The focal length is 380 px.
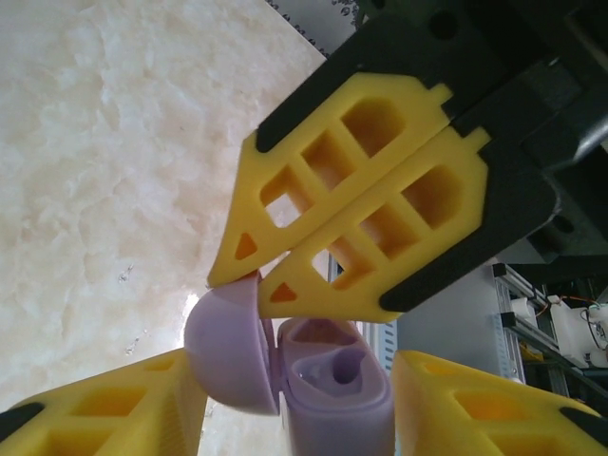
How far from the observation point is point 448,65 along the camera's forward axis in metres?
0.072

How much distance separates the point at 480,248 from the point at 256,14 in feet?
1.704

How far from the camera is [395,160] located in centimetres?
7.4

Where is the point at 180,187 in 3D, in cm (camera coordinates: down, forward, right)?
(-3.9, 33.1, -10.4)

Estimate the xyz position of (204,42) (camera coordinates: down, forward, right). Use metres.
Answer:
(-0.209, 0.410, -0.103)

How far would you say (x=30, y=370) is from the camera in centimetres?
22.1

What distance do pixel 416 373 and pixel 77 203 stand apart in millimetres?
270

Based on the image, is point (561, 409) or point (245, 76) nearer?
point (561, 409)

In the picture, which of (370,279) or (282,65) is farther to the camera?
(282,65)

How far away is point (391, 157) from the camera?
0.243 feet

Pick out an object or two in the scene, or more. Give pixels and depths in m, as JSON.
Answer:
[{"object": "domed lid", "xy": [226, 344], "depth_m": 0.073}]

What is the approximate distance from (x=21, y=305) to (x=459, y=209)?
25.9 centimetres

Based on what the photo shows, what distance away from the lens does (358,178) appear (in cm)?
7.6

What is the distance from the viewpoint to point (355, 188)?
7.7cm

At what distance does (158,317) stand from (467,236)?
0.853 ft

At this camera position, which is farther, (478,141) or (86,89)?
(86,89)

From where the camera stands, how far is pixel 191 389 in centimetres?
8.1

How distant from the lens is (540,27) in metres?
0.069
